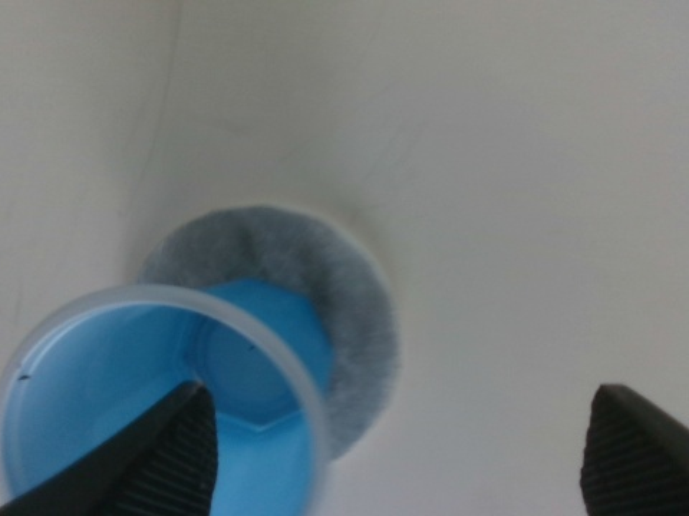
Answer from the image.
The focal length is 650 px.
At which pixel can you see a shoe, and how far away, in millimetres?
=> No shoe in this image
